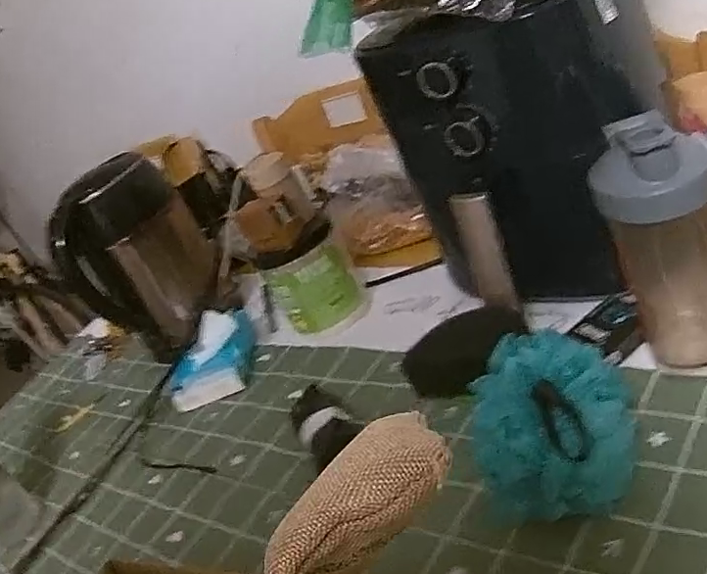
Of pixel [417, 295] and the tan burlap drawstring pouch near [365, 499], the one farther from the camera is pixel [417, 295].
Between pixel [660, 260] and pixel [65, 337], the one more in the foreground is pixel [660, 260].
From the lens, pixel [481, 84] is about 55.2 centimeters away.
